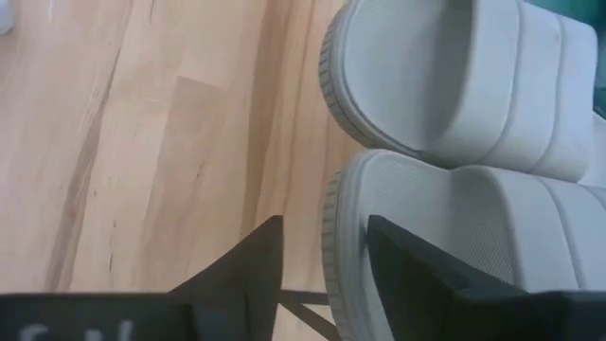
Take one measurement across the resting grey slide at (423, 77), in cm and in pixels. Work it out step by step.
Physical span ≈ 13.5 cm
Opposite edges: (320, 66), (591, 96)
Apparent span = √((591 − 320)² + (96 − 66)²) = 273 px
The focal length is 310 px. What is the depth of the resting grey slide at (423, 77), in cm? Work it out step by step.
Depth = focal length × physical span / apparent span = 310 × 13.5 / 273 = 15.3 cm
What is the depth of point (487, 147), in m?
0.138
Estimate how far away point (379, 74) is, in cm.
14.5
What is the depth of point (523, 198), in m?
0.123
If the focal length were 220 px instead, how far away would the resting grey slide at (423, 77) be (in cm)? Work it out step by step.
Depth = focal length × physical span / apparent span = 220 × 13.5 / 273 = 10.9 cm
